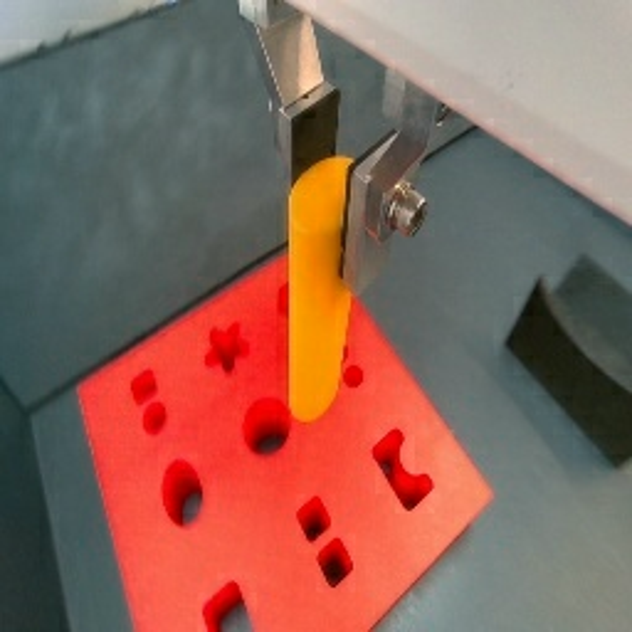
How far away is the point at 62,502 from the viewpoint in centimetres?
31.8

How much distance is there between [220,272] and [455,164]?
1.072 feet

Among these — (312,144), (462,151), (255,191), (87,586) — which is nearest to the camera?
(312,144)

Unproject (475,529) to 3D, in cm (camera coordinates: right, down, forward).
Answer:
(13.1, 12.4, 30.2)

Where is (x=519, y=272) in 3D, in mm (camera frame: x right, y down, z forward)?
(232, -38, 423)

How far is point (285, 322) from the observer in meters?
0.334

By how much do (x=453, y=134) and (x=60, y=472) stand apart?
541 millimetres

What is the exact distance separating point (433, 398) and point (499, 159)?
0.303 meters

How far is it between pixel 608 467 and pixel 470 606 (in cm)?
15.5

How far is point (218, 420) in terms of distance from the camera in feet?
0.968

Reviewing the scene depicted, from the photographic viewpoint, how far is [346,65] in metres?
0.450

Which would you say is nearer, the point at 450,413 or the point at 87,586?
the point at 87,586

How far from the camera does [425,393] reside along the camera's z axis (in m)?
0.357

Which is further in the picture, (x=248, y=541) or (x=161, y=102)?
(x=161, y=102)

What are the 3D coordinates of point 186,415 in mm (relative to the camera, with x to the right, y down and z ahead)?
(-94, 56, 297)

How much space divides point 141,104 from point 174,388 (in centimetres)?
21.4

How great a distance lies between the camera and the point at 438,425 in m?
0.289

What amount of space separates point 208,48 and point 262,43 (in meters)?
0.326

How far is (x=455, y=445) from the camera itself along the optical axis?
11.08 inches

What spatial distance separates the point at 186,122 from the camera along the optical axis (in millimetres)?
388

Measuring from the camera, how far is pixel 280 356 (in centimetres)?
31.9

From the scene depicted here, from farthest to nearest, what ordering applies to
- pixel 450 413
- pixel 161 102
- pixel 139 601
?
pixel 161 102, pixel 450 413, pixel 139 601
